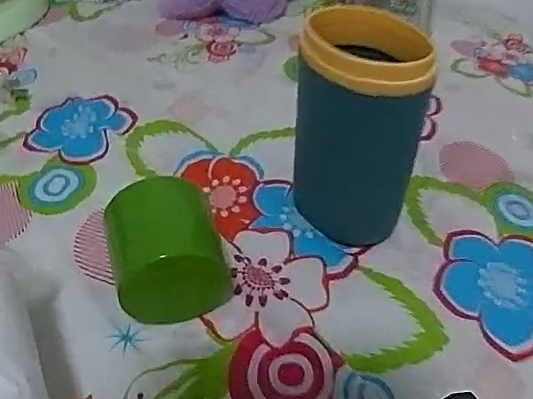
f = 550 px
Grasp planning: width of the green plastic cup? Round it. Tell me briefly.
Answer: It's about 5 centimetres across.
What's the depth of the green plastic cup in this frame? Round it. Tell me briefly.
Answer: Approximately 22 centimetres.
